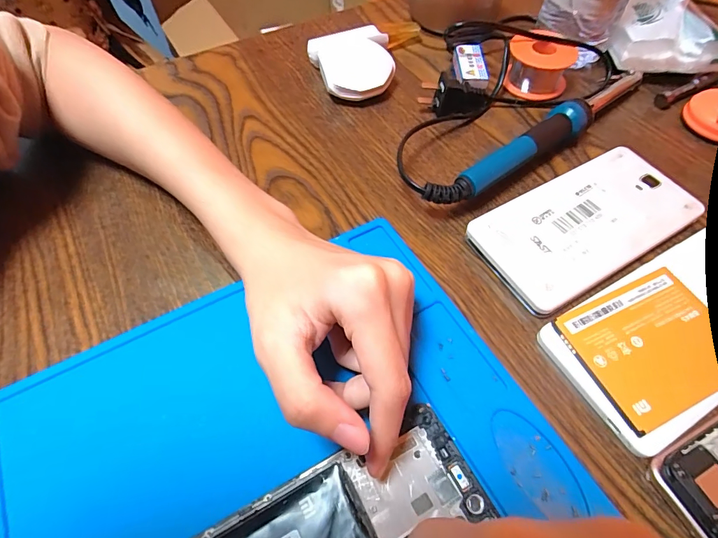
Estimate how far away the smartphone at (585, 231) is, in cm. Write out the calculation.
Edge pixels: (500, 278), (666, 176)
Real size across the line of sight: about 12.2 cm
Apparent size = sqrt((666 - 500)^2 + (278 - 176)^2) = 195 px
Focal length: about 400 px
Depth = focal length * real size / apparent size = 400 * 12.2 / 195 = 25.0 cm
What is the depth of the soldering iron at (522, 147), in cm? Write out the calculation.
Edge pixels: (432, 203), (641, 75)
Real size across the line of sight: about 17.3 cm
Apparent size = sqrt((641 - 432)^2 + (203 - 75)^2) = 245 px
Depth = focal length * real size / apparent size = 400 * 17.3 / 245 = 28.2 cm
